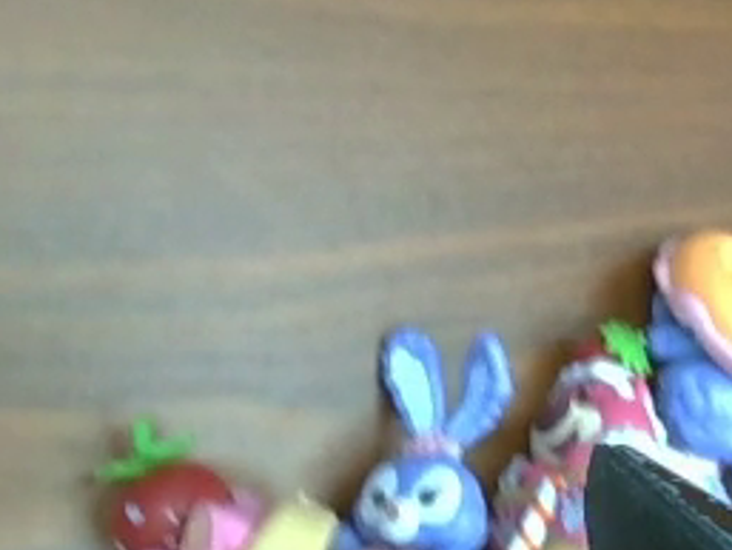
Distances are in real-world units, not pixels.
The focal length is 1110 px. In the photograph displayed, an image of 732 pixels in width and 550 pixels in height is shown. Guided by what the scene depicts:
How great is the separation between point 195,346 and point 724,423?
0.152 metres

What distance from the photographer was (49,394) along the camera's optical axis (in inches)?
11.08

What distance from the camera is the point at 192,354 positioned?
0.975 ft

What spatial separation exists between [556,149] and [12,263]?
0.551 feet

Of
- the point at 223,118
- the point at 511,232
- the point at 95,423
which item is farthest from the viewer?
the point at 511,232

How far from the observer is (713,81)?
14.77 inches

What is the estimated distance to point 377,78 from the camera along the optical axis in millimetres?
327

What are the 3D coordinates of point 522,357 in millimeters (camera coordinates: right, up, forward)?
(47, -25, 335)

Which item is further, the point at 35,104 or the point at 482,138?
the point at 482,138

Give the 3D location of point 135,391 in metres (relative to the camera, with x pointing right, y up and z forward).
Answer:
(-0.061, -0.031, 0.290)

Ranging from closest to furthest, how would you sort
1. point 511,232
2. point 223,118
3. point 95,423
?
1. point 95,423
2. point 223,118
3. point 511,232

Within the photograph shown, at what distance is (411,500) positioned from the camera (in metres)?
0.280

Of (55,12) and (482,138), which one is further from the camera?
(482,138)

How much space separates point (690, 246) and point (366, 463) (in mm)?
116

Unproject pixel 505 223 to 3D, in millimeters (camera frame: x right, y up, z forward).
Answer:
(42, 16, 338)

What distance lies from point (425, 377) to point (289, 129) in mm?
80

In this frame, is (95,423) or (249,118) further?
(249,118)

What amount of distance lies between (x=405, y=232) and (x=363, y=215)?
1.4cm

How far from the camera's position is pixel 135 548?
260 millimetres

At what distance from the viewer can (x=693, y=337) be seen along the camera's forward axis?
0.327 meters

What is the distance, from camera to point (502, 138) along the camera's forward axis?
0.341 metres

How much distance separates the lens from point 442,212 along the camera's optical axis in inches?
13.02

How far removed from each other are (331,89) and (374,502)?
11.8 cm
